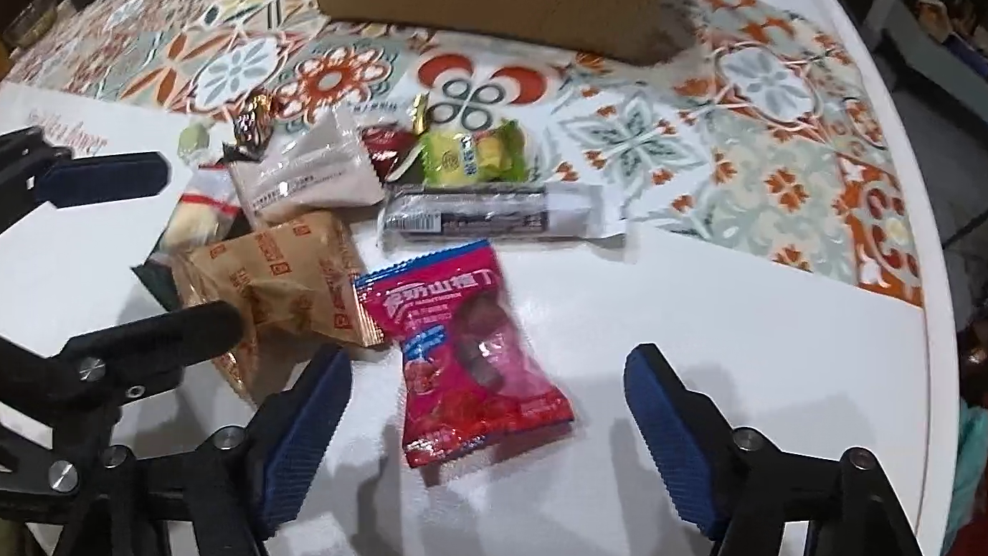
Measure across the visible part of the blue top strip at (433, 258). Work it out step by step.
Real span ~ 5.8 cm
Opposite edges: (353, 285), (487, 240)
Span in pixels = sqrt((487 - 353)**2 + (285 - 240)**2) = 141 px
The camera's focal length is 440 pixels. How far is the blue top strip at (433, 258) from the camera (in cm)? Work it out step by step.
Distance = focal length * real span / span in pixels = 440 * 5.8 / 141 = 18.1 cm
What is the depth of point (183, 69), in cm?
28.5
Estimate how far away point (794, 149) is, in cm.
21.8
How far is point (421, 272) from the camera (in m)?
0.17
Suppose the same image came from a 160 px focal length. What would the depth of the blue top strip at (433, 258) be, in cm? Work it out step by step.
Distance = focal length * real span / span in pixels = 160 * 5.8 / 141 = 6.6 cm
